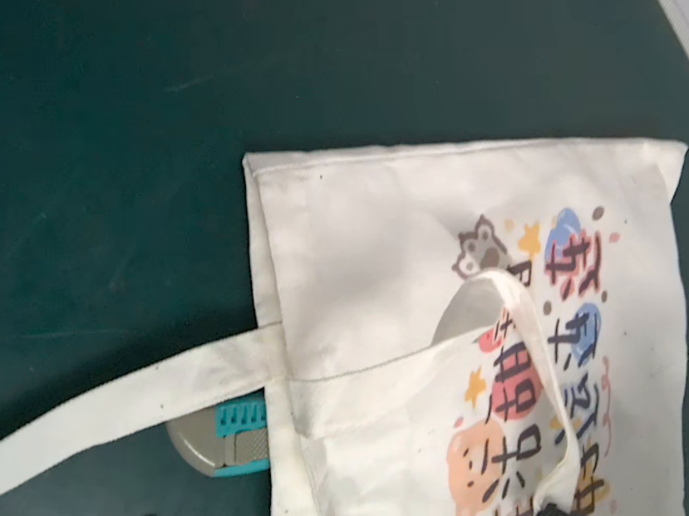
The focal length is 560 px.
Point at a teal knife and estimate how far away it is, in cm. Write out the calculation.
Pixel: (237, 440)
Edges: (183, 456), (266, 428)
Apparent size = √((266 - 183)² + (456 - 428)²) = 88 px
Physical size ≈ 3.8 cm
Depth = focal length × physical size / apparent size = 560 × 3.8 / 88 = 24.2 cm
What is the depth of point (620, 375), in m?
0.41
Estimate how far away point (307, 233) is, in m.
0.28
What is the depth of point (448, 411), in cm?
31.1
